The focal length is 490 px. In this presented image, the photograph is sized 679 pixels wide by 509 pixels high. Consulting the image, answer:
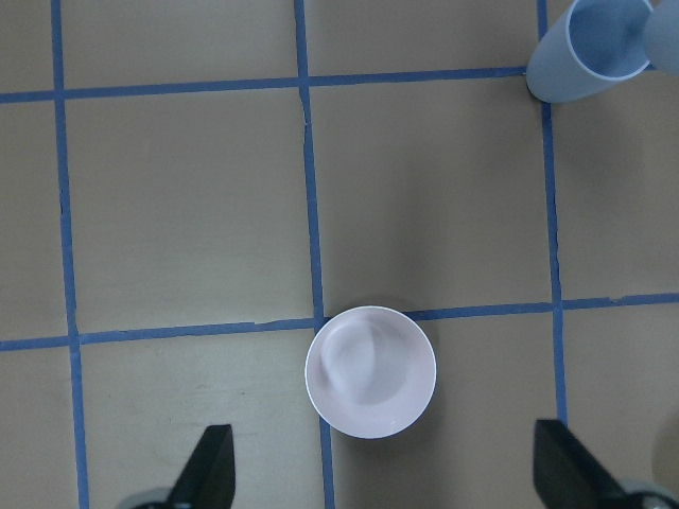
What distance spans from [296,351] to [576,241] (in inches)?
11.94

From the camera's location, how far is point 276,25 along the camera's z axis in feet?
1.60

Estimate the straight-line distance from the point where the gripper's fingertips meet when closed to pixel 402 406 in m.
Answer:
0.32

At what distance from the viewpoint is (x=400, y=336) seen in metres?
0.47

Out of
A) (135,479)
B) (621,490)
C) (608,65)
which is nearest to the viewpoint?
(621,490)

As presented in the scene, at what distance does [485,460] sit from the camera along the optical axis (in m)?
0.49

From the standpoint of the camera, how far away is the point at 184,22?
48.6 cm

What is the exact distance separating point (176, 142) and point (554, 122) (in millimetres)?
379

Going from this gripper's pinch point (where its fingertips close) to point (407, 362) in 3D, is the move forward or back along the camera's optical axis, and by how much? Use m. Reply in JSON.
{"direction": "forward", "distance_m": 0.319}

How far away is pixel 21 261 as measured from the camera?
480 millimetres

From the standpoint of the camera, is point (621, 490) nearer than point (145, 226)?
Yes

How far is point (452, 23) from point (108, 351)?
472mm

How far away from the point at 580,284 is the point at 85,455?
20.51 inches

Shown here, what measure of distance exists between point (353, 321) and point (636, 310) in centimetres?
28.8

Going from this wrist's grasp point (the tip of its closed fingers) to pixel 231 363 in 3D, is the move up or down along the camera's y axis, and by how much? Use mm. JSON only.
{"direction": "down", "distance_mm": 48}

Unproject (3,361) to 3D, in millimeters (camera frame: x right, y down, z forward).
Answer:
(-331, 102, 479)

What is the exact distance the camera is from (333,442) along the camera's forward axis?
48.9 cm

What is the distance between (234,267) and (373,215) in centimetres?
14.7

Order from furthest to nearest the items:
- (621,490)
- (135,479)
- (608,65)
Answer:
(135,479)
(608,65)
(621,490)

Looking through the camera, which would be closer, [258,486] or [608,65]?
[608,65]

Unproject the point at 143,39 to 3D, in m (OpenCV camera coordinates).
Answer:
(-0.196, -0.214, 0.485)

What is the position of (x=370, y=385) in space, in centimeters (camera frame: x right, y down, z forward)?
(2.8, 12.8, 48.7)

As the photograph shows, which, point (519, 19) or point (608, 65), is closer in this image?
point (608, 65)

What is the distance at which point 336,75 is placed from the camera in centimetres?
49.1

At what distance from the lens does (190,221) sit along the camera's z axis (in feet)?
1.59

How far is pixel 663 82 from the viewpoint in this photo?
0.50 m

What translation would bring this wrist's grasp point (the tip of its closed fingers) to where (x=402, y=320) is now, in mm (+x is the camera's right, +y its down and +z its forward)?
(43, 2, 295)
